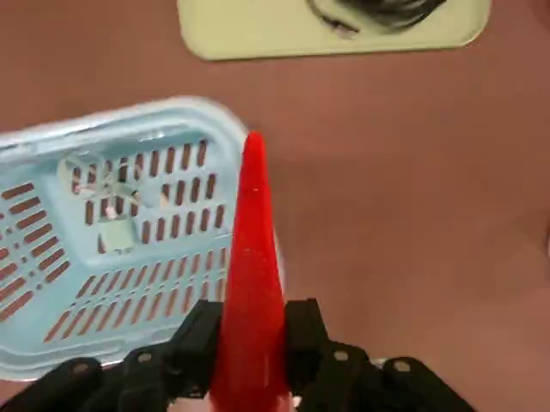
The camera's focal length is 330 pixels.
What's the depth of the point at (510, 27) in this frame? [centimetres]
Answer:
The camera is 42.6 cm from the point at (510, 27).
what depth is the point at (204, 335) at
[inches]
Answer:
The point at (204, 335) sits about 4.4 in away.
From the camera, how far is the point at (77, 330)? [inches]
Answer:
Close to 14.4 in.
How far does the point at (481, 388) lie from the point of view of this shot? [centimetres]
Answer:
Its depth is about 63.0 cm.
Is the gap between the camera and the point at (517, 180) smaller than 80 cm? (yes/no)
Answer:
Yes
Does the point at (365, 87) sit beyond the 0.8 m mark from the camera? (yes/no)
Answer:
No
